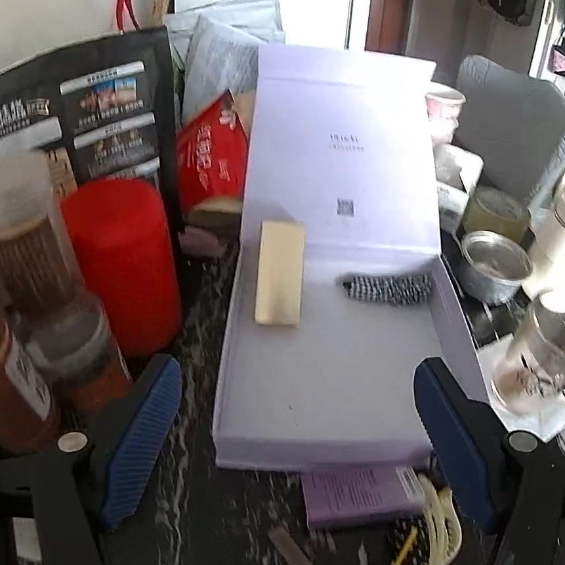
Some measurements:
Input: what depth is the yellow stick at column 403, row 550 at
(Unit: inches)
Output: 8.6 in
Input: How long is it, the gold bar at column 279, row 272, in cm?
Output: 10.3 cm
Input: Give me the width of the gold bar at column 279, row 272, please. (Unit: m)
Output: 0.044 m
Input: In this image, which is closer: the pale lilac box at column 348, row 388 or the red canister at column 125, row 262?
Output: the red canister
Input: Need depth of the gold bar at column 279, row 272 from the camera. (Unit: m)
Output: 0.385 m
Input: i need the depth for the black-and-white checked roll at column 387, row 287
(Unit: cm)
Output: 43.6 cm
